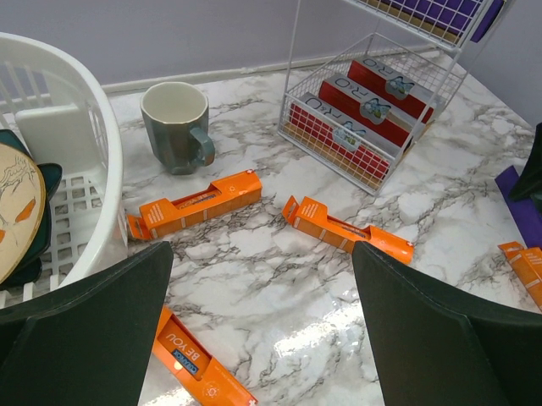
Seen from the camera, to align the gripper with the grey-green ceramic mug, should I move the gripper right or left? Left
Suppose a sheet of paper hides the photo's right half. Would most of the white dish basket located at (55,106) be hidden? No
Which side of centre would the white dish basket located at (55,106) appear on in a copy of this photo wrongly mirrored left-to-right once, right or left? Right
